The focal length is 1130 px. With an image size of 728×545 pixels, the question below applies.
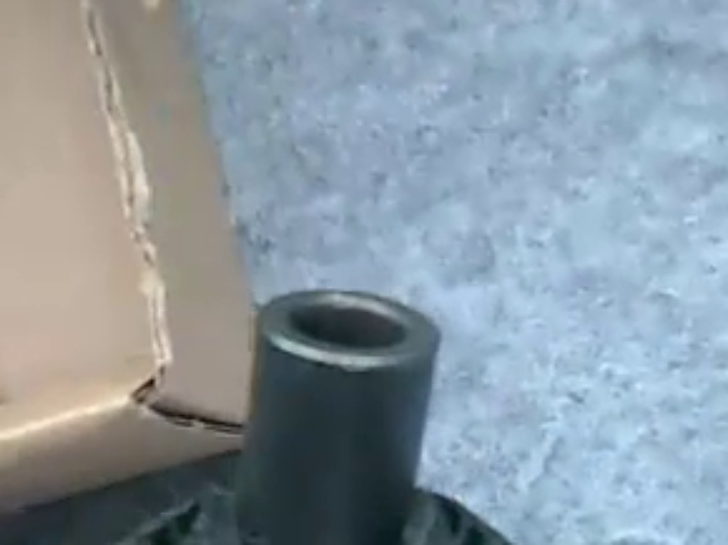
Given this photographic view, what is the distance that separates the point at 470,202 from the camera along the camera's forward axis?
0.642 feet

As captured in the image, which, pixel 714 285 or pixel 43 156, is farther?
pixel 43 156

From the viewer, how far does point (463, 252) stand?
19.4 centimetres

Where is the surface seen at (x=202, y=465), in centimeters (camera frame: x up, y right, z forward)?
(-3.4, -2.8, 19.8)

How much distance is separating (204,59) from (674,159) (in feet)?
0.29

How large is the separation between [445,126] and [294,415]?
102 millimetres

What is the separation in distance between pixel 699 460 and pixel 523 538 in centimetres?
3.0

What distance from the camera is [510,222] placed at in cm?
19.3

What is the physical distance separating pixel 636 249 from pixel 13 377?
0.12 metres

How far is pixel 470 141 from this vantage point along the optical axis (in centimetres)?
19.8

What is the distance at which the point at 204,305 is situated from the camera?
17.1 cm

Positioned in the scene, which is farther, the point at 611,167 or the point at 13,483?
the point at 611,167

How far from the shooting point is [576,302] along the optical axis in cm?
18.7

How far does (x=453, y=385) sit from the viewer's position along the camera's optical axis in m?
0.19

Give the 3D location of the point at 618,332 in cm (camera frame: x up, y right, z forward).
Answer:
(-1.0, 4.2, 18.4)

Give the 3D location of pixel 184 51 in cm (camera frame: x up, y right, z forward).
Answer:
(4.0, -3.2, 20.7)

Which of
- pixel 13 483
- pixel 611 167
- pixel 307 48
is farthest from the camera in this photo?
pixel 307 48

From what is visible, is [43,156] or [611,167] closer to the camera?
[611,167]

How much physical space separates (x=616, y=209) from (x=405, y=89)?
4.4 centimetres

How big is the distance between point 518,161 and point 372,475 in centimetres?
9.8

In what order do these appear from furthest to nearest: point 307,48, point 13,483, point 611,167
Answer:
point 307,48, point 611,167, point 13,483

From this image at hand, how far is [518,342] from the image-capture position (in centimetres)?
18.8

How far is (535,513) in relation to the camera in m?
0.18
